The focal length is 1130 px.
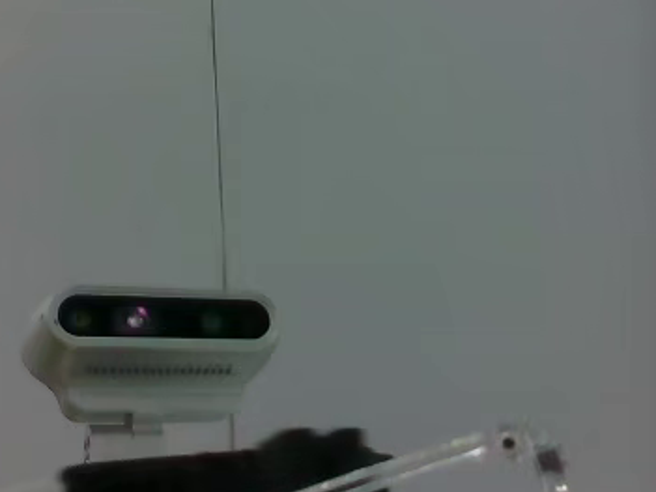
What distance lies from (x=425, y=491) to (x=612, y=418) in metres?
0.160

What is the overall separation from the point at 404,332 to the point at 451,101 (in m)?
0.186

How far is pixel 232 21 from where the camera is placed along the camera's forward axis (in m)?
0.874

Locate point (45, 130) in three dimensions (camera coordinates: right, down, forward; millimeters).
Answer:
(-214, -88, 854)

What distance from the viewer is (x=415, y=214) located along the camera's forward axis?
0.894m

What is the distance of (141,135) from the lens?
34.01 inches

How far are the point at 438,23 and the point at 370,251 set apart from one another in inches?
7.48

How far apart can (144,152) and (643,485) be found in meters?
0.469

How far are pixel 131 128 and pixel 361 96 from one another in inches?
7.13

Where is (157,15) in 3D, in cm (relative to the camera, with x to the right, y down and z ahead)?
(-13.1, -17.7, 86.6)

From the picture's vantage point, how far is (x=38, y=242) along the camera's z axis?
852mm

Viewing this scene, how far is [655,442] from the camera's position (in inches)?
35.81

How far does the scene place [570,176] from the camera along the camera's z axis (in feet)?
2.994

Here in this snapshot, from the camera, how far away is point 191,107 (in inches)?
34.23

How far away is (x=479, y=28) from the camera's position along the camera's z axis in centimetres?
90.3

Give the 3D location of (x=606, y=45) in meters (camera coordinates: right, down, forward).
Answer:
(0.226, -0.163, 0.919)

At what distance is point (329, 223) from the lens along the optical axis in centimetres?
88.4

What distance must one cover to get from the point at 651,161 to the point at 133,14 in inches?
16.93
